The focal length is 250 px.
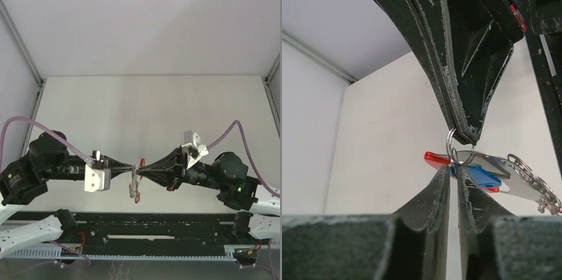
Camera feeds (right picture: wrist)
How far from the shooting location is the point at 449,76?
0.454ft

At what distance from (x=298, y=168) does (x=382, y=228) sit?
2.846ft

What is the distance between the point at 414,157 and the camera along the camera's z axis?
0.676 meters

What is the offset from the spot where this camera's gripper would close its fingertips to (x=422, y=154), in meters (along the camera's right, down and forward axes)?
(-0.016, 0.019, 0.513)

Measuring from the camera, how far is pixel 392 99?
32.73 inches

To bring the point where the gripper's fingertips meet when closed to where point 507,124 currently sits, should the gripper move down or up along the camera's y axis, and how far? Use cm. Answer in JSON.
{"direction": "up", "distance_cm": 5.4}

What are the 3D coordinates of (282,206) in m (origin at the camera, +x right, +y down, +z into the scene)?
(-0.383, 0.184, 0.749)

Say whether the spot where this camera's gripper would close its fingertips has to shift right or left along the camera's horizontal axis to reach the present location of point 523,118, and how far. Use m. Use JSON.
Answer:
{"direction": "right", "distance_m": 0.199}

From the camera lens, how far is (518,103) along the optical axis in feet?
1.759

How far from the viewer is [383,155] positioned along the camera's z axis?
0.756 meters

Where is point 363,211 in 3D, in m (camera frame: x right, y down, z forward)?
(-0.160, 0.199, 0.722)

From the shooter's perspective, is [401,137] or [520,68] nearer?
[520,68]

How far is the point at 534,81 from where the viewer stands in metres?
0.531

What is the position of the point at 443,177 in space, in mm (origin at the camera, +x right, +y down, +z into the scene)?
(11, 18, 121)

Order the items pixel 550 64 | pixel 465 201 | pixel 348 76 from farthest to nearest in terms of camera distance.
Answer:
pixel 348 76 → pixel 550 64 → pixel 465 201

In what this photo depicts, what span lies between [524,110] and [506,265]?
1.772 feet

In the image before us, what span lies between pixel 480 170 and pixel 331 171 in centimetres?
81.7

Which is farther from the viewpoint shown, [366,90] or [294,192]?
[366,90]

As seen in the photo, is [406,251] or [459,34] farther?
[459,34]

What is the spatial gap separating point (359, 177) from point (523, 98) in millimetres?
526

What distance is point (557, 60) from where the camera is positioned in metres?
0.502

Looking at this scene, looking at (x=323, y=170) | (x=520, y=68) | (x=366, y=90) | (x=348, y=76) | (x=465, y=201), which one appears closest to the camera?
(x=465, y=201)

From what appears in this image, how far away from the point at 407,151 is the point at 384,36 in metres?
0.441

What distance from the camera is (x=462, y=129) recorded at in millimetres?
136

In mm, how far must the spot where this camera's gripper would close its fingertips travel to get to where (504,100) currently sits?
461

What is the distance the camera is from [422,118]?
0.711 m

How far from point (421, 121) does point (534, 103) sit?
0.314m
